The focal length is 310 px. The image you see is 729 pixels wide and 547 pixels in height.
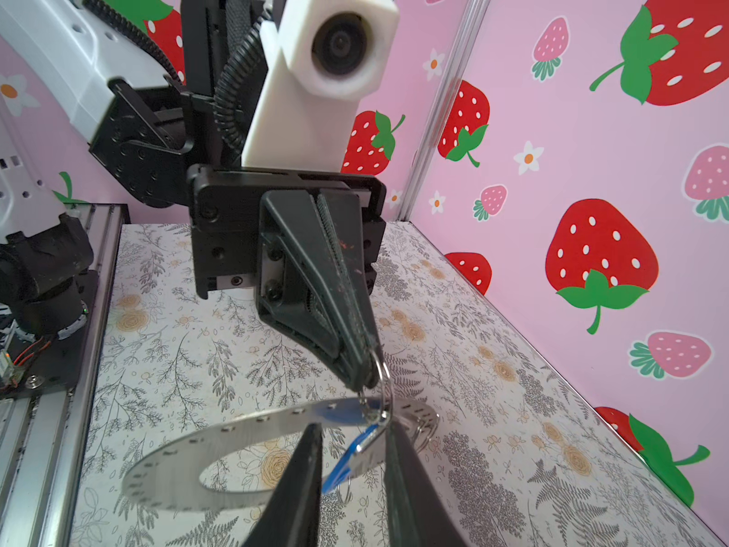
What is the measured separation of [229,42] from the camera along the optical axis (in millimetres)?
162

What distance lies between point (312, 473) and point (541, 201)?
0.697 m

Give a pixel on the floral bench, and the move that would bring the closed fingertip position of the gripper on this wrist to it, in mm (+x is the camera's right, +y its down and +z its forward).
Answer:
(186, 341), offset (-252, 42, 338)

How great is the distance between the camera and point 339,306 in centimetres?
11.0

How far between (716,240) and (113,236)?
3.144ft

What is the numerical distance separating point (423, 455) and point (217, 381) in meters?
0.284

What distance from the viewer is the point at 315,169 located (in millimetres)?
158

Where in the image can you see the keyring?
[214,445]

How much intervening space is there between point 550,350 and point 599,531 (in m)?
0.298

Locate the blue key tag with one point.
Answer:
(344, 467)

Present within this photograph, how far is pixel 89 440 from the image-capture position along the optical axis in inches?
12.42

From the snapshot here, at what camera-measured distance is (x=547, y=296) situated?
0.636m

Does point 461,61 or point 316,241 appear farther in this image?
point 461,61

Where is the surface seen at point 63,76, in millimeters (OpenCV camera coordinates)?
(-192, -117, 185)

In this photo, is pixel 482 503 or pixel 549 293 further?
pixel 549 293

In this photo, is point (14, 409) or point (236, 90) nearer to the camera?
point (236, 90)

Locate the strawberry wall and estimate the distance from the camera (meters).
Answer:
[585,141], 0.561 meters

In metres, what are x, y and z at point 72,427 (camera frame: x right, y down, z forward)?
(-0.312, 0.153, 0.318)

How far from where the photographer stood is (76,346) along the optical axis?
0.375 m

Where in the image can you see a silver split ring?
[384,379]

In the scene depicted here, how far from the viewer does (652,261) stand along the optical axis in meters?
0.497

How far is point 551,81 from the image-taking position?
23.54 inches
